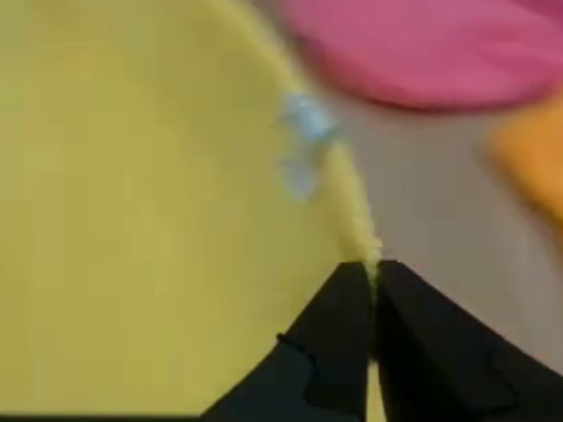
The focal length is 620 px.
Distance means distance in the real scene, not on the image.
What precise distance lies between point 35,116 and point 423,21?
219 millimetres

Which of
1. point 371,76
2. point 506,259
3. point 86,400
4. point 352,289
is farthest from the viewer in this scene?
point 371,76

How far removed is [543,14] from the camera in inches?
14.85

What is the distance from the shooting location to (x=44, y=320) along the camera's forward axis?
21.3cm

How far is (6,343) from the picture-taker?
0.207 metres

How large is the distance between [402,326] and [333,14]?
28.9 centimetres

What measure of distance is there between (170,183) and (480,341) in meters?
0.179

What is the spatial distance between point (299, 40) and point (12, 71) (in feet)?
0.473

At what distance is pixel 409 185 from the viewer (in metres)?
0.285

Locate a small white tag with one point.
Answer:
[305,124]

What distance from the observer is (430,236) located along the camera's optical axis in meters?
0.270

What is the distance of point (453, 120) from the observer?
31.7cm

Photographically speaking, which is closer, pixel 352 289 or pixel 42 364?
pixel 352 289

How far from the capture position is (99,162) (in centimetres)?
24.7

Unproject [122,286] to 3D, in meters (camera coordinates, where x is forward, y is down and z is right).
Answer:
(0.222, 0.026, -0.056)

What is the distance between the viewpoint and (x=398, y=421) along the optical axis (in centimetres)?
8.7

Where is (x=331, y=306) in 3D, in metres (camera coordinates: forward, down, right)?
(0.085, 0.013, 0.007)

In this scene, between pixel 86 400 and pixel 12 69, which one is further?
pixel 12 69
